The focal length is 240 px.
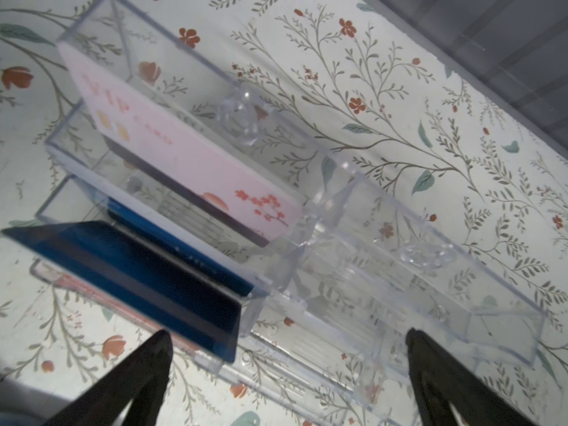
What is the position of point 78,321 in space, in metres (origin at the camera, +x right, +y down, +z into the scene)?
(-0.116, 0.058, 0.141)

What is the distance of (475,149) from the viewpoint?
0.790ft

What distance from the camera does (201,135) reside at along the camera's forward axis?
7.5 cm

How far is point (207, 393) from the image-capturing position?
0.151 meters

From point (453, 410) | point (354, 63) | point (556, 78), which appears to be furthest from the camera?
point (556, 78)

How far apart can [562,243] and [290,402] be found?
0.323 metres

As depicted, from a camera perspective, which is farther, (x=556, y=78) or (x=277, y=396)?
(x=556, y=78)

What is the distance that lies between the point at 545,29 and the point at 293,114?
272 mm

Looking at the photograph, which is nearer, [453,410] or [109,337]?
[453,410]

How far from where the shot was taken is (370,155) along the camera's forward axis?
20.8 cm

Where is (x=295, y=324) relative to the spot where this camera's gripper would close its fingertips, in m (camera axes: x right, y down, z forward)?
(0.006, 0.025, 0.074)

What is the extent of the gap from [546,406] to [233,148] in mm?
338

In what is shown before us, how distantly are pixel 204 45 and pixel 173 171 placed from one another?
13.9 centimetres

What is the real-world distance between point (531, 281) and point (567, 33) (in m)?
0.230

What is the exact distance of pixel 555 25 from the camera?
220 mm

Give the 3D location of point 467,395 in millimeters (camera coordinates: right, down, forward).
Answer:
(52, 48, 66)

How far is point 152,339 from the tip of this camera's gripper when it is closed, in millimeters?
49

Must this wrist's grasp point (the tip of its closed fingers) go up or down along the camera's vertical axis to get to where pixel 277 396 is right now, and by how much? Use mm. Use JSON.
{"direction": "down", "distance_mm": 64}

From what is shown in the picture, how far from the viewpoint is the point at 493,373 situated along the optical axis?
0.203m

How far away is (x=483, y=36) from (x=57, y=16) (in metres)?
0.389

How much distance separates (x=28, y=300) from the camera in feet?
0.451

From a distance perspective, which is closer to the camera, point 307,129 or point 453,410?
point 453,410

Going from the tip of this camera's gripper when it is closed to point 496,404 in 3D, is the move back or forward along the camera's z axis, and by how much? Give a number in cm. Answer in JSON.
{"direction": "back", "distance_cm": 3.5}

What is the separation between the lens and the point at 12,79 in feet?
0.499

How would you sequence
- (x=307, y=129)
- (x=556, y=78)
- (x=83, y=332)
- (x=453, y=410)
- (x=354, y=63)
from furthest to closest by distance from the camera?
(x=556, y=78) > (x=354, y=63) > (x=307, y=129) > (x=83, y=332) > (x=453, y=410)

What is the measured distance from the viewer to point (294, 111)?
0.196m

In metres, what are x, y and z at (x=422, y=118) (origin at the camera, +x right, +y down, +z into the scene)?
(0.137, -0.088, 0.229)
